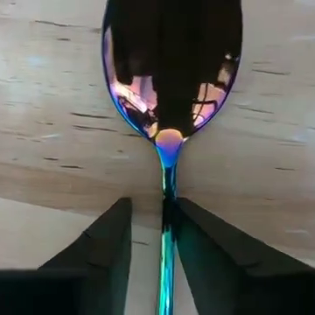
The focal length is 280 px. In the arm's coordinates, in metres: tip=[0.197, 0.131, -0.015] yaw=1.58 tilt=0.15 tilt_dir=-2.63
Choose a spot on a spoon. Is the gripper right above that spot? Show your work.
Spoon: at (170, 83)
Where the gripper would land: (153, 207)
Gap right in the picture: about 0.003 m
Gap up in the picture: about 0.045 m
Picture right, in the arm's axes = (cos(yaw), sin(yaw)) = (cos(1.58), sin(1.58)) = (-0.009, 1.000)
Picture up, in the arm's axes = (-sin(yaw), cos(yaw)) = (-1.000, -0.009)
Move = gap right * picture right + gap up * picture up = 0.003 * (-0.009, 1.000) + 0.045 * (-1.000, -0.009) = (-0.045, 0.003) m
Goal = tip + move = (0.197, 0.131) + (-0.045, 0.003) = (0.152, 0.134) m
Distance to move = sqrt((-0.045)^2 + 0.003^2) = 0.045 m
Lined up (within 0.02 m)? 0.045 >= 0.02, so no
